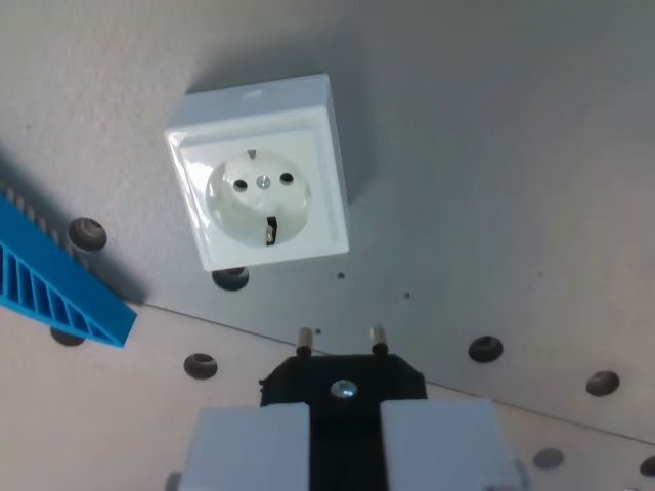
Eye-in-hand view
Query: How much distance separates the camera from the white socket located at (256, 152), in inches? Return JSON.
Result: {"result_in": 9.3}
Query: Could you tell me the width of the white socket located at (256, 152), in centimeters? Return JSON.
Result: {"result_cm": 6.1}
